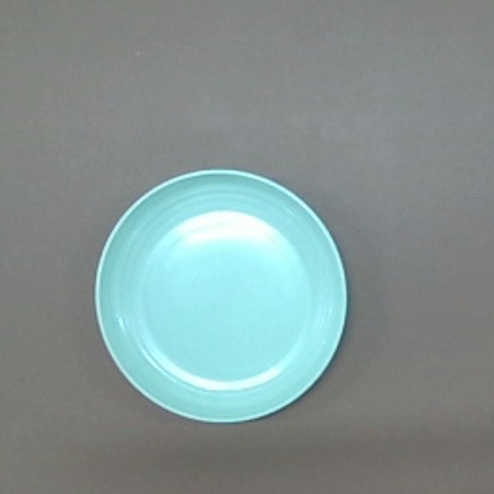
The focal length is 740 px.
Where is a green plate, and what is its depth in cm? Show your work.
Location: (222, 298)
Edge pixels: (95, 297), (347, 297)
Span in the image = 347 - 95 = 252 px
True span: about 19.9 cm
Depth = focal length * true span / span in the image = 740 * 19.9 / 252 = 58.4 cm
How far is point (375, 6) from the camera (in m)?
0.567
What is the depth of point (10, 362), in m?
0.615
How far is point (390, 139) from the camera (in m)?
0.578
